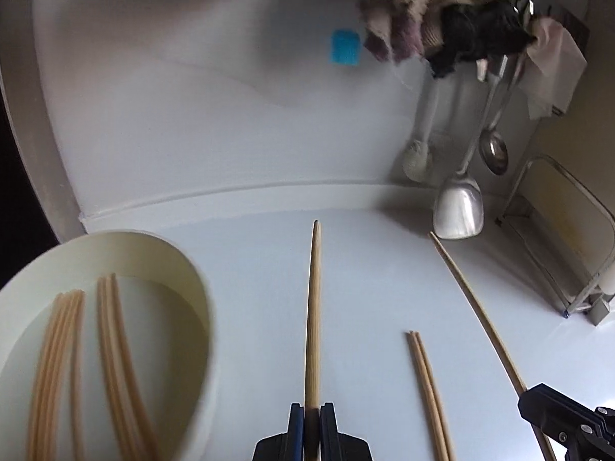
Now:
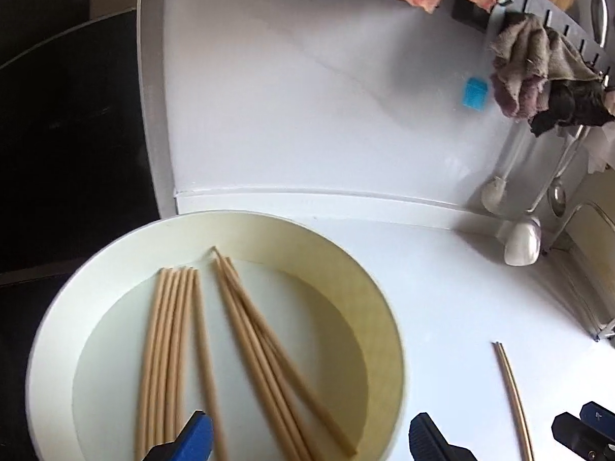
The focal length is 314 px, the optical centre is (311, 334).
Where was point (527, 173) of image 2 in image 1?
[456, 131]
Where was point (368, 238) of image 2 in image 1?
[266, 231]
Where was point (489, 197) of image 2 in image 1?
[410, 165]
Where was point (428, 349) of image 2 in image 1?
hidden
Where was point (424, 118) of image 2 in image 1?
[308, 91]
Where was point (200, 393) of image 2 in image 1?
[71, 407]
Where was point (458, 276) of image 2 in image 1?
[370, 259]
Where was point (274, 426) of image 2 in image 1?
[120, 438]
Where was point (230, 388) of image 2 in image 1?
[92, 401]
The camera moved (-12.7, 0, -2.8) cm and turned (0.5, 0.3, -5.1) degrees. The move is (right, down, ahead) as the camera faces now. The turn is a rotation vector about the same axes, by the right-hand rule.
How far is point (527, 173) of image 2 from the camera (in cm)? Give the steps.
Same point in image 1: (456, 131)
Lens distortion: too large to triangulate
Estimated depth ≈ 37.9 cm
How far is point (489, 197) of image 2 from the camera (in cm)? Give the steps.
Same point in image 1: (410, 165)
Lens distortion: too large to triangulate
Estimated depth ≈ 40.8 cm
